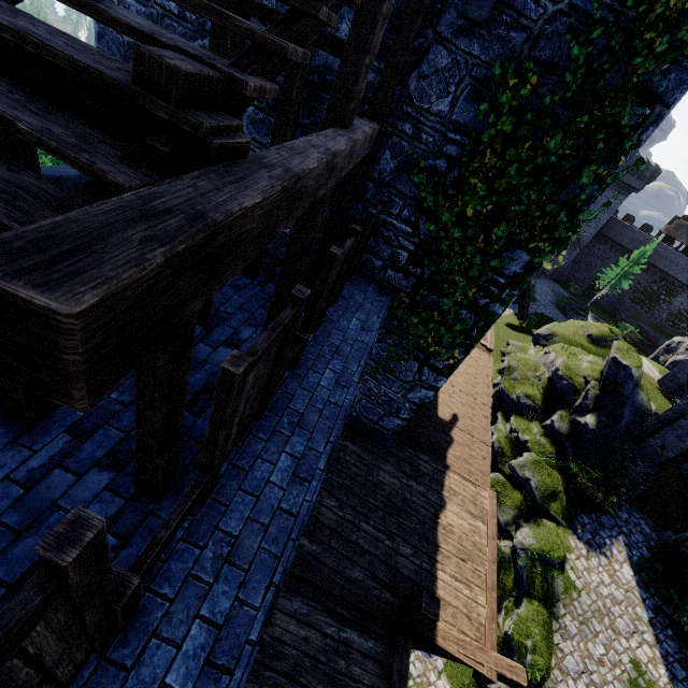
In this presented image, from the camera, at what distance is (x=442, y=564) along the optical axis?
7.53 meters

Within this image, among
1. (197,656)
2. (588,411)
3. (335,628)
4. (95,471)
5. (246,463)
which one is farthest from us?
(588,411)

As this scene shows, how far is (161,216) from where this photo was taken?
3.64ft

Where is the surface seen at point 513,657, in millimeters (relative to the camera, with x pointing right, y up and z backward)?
(5391, -9978, -10953)

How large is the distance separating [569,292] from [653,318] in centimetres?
1111

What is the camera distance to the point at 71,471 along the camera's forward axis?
12.2 feet

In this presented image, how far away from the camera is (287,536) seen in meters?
3.06

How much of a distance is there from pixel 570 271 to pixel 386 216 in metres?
62.7

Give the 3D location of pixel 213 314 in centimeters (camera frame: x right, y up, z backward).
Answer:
(-240, 54, -632)

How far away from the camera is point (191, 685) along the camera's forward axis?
87.0 inches

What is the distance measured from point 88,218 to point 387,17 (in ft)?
12.7

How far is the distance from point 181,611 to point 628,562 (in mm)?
18429

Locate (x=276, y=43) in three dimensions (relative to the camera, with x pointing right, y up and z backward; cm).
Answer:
(-36, 160, -183)

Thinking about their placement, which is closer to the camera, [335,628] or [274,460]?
[274,460]

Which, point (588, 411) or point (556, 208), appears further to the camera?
point (588, 411)

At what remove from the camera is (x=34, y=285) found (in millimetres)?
729

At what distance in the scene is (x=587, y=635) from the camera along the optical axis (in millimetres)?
11727

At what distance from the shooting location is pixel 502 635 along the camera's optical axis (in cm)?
1152

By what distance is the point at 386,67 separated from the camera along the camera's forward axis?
16.2 ft

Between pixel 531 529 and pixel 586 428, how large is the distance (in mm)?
5676

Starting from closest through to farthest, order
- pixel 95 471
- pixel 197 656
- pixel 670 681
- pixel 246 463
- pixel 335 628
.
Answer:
pixel 197 656, pixel 246 463, pixel 95 471, pixel 335 628, pixel 670 681

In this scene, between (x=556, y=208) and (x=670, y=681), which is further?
(x=670, y=681)

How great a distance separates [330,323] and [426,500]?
5617 millimetres
